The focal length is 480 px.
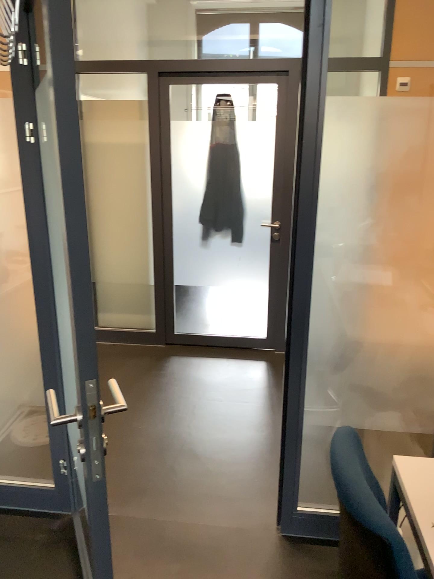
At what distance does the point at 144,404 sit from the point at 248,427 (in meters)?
0.68

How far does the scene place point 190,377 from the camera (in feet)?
11.2

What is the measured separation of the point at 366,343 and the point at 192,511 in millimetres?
1096

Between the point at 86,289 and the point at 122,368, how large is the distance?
107 inches

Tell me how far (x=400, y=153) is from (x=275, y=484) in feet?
5.18

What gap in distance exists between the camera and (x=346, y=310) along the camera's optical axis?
5.89ft

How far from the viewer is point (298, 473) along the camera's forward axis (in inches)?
89.6

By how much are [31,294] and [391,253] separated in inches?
54.7

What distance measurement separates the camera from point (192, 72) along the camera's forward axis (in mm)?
3324

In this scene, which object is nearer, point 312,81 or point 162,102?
point 312,81

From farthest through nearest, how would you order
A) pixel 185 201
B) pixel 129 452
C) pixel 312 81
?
pixel 185 201 → pixel 129 452 → pixel 312 81

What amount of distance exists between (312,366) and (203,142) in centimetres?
219

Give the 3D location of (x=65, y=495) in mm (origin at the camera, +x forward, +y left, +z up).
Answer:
(2135, 668, -941)

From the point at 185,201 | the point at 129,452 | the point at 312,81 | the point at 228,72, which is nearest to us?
the point at 312,81

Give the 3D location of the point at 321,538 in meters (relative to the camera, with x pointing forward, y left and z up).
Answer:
(2.01, -0.44, -1.06)

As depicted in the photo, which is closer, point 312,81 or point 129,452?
point 312,81

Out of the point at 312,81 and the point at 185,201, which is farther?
the point at 185,201

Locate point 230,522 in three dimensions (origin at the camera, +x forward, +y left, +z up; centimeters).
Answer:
(211, -6, -105)

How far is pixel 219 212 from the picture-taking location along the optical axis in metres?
3.65

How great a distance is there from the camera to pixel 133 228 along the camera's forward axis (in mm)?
3809

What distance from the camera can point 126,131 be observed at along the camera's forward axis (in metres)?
3.58

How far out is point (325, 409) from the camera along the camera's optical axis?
1929mm

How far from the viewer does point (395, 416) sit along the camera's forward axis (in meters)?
1.89
